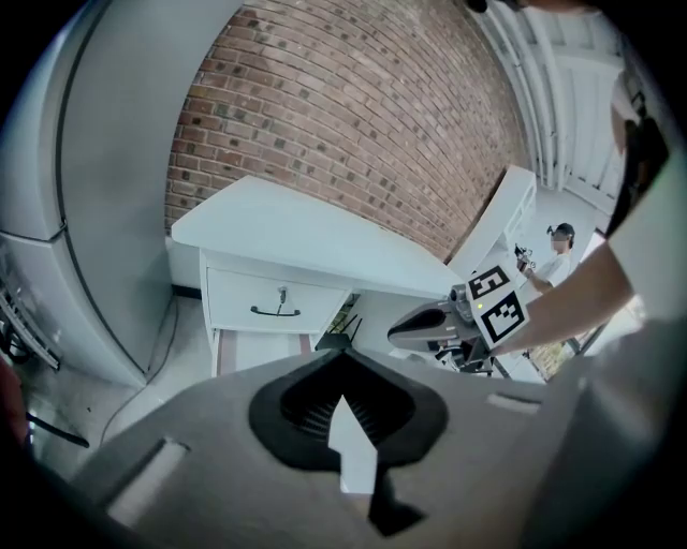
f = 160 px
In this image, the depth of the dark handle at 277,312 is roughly 33.5 cm.
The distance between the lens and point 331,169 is 71.0 cm.
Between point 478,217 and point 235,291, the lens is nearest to point 235,291.
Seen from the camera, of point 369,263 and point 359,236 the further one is point 359,236.
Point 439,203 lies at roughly 109.3 cm from the camera.
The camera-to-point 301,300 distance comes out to 37.2 cm.
